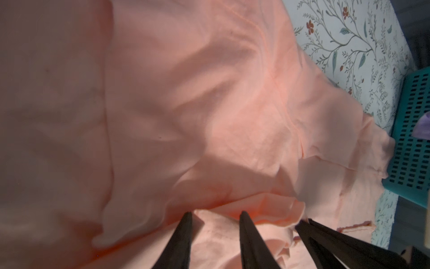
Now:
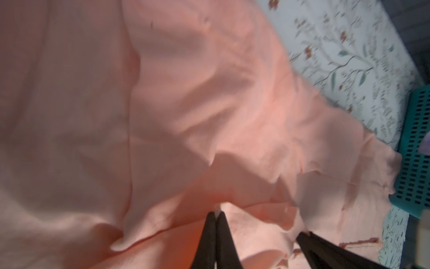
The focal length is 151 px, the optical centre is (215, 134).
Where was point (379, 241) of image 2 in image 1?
[372, 224]
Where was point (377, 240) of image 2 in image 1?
[370, 223]
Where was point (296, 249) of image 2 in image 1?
[296, 237]
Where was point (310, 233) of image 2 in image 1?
[309, 220]
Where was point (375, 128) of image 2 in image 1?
[372, 113]
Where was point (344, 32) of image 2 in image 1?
[346, 8]
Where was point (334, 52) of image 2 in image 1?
[335, 29]
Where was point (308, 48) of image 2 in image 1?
[310, 22]
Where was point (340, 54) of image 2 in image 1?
[341, 32]
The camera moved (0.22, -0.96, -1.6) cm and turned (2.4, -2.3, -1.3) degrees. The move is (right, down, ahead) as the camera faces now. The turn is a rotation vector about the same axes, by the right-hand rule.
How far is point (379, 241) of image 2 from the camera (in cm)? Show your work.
In image 1: (372, 224)
Lens distortion: small, but non-square pixels can throw off triangulation
Estimated depth: about 37.0 cm
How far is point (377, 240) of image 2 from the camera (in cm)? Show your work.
In image 1: (370, 223)
Lens distortion: small, but non-square pixels can throw off triangulation
Estimated depth: about 36.2 cm
